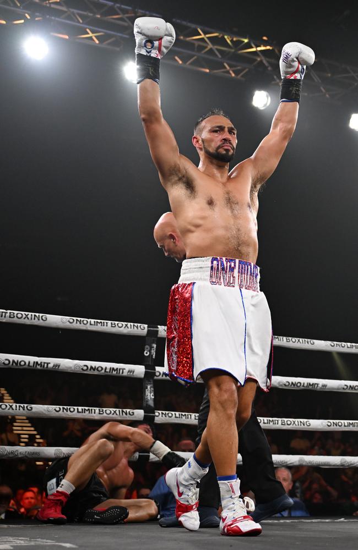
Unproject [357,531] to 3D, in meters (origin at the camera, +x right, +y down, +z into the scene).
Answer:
(0.63, 0.91, 2.09)

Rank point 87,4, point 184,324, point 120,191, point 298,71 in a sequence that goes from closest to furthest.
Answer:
point 184,324 < point 298,71 < point 87,4 < point 120,191

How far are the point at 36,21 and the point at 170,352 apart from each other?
12.9ft

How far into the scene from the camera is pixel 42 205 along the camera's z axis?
5.88m

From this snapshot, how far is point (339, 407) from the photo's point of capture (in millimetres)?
7555

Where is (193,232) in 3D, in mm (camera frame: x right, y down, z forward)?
(55, -166, 2297)

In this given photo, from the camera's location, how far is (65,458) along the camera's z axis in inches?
110

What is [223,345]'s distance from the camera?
82.8 inches

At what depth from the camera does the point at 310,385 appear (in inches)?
136

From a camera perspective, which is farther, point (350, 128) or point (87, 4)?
point (350, 128)

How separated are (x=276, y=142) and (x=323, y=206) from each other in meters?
4.23

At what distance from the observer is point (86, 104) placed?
5.75 m

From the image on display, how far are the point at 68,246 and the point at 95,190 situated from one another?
670mm

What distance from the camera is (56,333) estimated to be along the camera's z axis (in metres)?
6.79

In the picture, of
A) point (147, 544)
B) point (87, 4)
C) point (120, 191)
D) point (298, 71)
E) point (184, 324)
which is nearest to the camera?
point (147, 544)

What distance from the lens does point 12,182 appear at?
568 cm

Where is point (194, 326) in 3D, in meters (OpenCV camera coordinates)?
(0.06, 0.19, 2.16)

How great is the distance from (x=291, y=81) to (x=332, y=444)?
15.8ft

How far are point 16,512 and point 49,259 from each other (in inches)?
108

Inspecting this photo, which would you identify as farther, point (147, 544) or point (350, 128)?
point (350, 128)

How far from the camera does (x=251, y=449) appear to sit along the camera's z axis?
2525 mm

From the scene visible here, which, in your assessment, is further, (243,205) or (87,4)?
(87,4)

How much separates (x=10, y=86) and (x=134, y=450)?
3808mm
